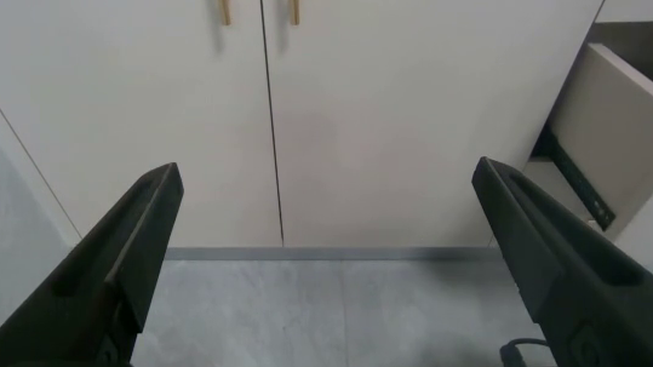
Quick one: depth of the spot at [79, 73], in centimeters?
51.0 centimeters

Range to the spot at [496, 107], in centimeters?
58.8 centimeters

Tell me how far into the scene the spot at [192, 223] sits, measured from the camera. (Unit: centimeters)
72.0 centimeters

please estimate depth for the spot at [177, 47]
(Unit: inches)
19.5 inches

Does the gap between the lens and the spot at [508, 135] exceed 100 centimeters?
No

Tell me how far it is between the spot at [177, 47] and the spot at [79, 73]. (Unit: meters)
0.147 meters

